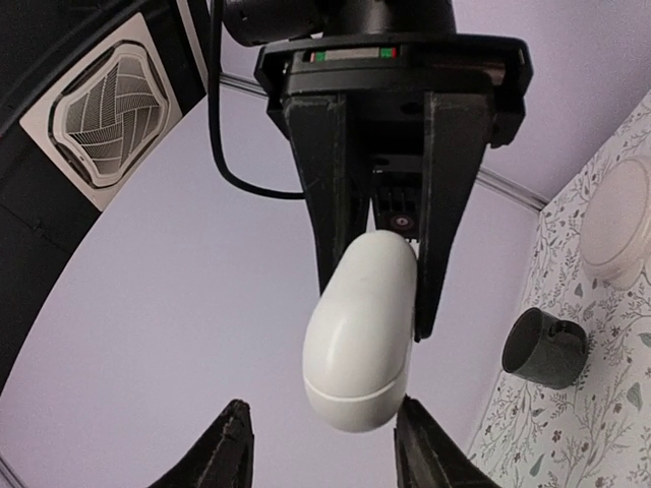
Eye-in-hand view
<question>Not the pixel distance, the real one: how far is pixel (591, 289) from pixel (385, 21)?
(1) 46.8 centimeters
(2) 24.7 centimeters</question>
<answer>1</answer>
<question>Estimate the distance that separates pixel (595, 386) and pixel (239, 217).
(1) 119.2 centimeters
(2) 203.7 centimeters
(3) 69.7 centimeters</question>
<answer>3</answer>
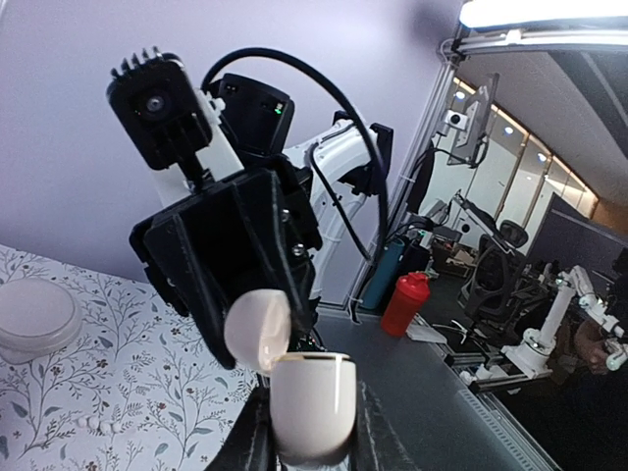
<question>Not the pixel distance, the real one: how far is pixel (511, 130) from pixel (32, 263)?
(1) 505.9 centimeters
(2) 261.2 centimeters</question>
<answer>1</answer>
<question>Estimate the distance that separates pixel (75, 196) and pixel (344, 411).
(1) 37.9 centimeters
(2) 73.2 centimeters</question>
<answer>2</answer>
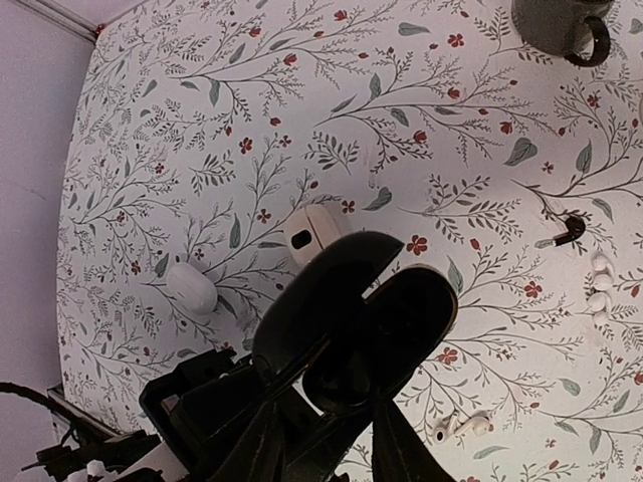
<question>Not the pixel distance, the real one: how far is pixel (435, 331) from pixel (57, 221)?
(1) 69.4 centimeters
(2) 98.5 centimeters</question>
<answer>1</answer>
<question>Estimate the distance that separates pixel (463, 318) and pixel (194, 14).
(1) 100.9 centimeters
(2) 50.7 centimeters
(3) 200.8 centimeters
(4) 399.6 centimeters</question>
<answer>2</answer>
